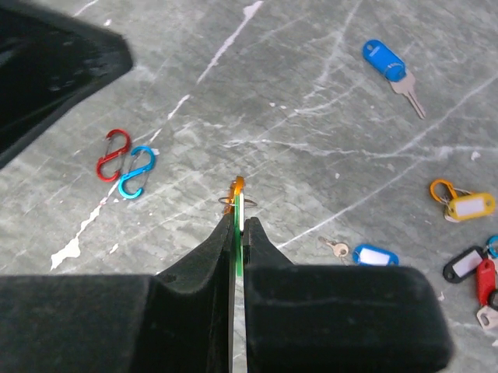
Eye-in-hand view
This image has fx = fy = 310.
Operator: width of the blue-tagged key at pixel x=379, y=56?
Robot: 2.1 cm.
Operator: What's the distance between the blue-tagged key at pixel x=379, y=56 and the yellow-tagged key at pixel x=478, y=205?
Robot: 17.3 cm.
Operator: How far from the camera would you say the yellow-tagged key at pixel x=478, y=205 is?
Robot: 29.4 cm.
Operator: what length is the blue-tagged key at pixel x=379, y=56
Robot: 4.9 cm.
